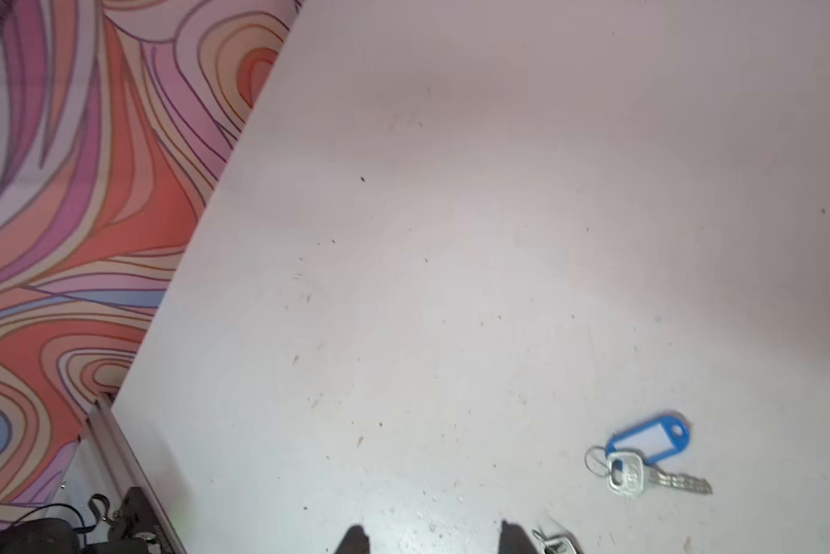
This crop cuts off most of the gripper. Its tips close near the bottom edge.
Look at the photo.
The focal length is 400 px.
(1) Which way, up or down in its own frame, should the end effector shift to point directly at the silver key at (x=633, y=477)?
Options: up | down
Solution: down
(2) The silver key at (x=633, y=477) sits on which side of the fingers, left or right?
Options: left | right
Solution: right
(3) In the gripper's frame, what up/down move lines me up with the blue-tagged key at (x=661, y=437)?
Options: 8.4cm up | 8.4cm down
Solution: 8.4cm down
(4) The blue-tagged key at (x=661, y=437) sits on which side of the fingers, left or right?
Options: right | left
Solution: right
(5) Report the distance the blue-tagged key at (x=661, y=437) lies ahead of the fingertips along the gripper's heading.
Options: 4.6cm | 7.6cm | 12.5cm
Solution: 12.5cm
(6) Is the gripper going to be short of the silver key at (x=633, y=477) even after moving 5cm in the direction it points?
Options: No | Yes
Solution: Yes
